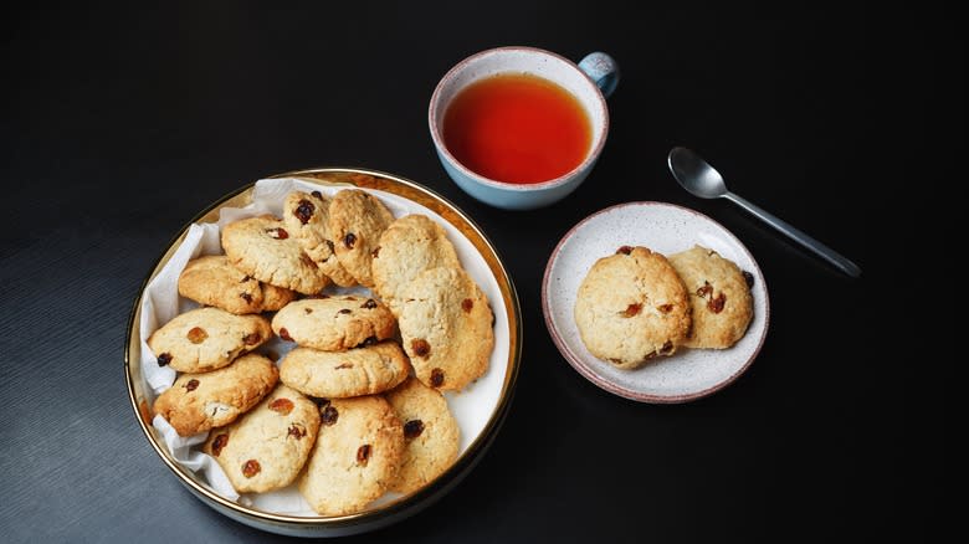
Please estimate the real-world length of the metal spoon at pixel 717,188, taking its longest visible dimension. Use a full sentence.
The estimate for the length of the metal spoon at pixel 717,188 is 15.3 centimeters.

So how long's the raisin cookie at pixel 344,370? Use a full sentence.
The object referred to as the raisin cookie at pixel 344,370 is roughly 7.1 centimeters long.

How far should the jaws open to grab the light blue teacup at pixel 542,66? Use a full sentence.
The width across the light blue teacup at pixel 542,66 works out to 10.7 centimeters.

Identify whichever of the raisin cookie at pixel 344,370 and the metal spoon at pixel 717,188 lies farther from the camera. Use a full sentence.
Between the raisin cookie at pixel 344,370 and the metal spoon at pixel 717,188, the one lying at greater depth is the metal spoon.

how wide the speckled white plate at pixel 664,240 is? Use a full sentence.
The physical width of the speckled white plate at pixel 664,240 comes out to 14.0 centimeters.

